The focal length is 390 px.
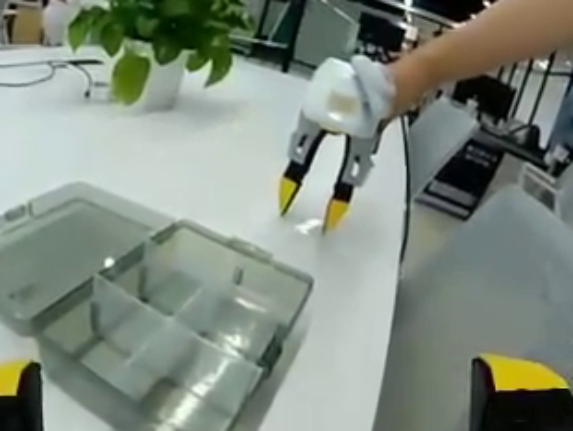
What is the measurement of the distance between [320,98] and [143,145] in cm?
30.5

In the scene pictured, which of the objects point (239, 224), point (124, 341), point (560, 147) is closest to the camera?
point (124, 341)

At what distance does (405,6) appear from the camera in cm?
470.3

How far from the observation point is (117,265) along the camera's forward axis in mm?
235

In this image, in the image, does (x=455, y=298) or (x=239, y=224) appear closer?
(x=455, y=298)

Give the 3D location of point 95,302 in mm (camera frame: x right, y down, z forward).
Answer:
(-117, 55, 216)

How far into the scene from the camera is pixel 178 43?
2.056 ft

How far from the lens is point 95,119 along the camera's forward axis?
0.570m

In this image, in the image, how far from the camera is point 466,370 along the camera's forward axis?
24.7cm

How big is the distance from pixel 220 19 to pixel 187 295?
1.755 ft

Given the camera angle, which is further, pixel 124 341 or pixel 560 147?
pixel 560 147

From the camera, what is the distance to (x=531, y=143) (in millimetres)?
2797

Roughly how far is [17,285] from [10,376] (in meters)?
0.158

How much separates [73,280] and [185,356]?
9.0 cm

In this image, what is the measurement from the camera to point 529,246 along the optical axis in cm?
27.8

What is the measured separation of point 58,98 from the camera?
24.06 inches

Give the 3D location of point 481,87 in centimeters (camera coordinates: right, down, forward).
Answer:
(173.1, -108.2, 298.6)

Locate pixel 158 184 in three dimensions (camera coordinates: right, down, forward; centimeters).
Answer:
(-15.1, -3.6, 44.1)

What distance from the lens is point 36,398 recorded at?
0.082 metres

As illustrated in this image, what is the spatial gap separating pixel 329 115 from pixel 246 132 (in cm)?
41.9

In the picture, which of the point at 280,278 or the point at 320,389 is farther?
the point at 280,278

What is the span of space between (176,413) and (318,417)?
9.0cm

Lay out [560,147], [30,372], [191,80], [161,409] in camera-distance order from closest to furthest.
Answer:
[30,372], [161,409], [191,80], [560,147]
